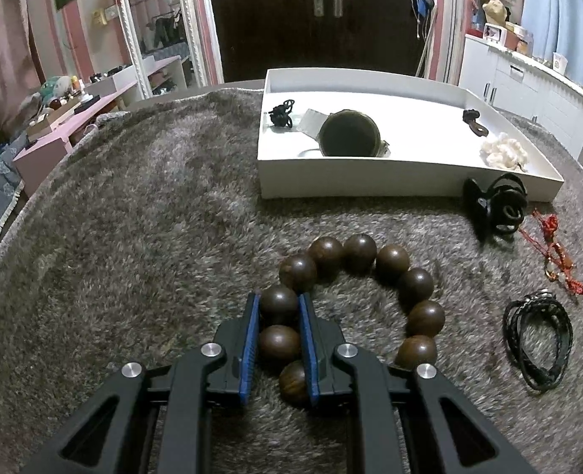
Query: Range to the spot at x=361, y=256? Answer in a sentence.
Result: Measured from the camera, the spot at x=361, y=256 is 0.135 m away.
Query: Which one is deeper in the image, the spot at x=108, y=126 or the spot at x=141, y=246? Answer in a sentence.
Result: Of the spot at x=141, y=246 and the spot at x=108, y=126, the one sitting further away is the spot at x=108, y=126.
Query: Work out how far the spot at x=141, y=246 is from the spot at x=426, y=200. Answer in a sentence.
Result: The 3D distance between the spot at x=141, y=246 and the spot at x=426, y=200 comes to 0.211 m.
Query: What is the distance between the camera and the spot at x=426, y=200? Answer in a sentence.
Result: Relative to the camera, the spot at x=426, y=200 sits at a depth of 0.181 m.
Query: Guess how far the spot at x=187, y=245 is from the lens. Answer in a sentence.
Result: The depth of the spot at x=187, y=245 is 0.156 m.
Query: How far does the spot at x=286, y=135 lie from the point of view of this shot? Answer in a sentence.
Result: Seen from the camera, the spot at x=286, y=135 lies at a depth of 0.240 m.
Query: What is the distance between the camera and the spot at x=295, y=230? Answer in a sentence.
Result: The spot at x=295, y=230 sits 0.163 m from the camera.
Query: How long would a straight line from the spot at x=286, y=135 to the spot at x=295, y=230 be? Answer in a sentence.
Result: Between the spot at x=286, y=135 and the spot at x=295, y=230, the distance is 0.121 m.
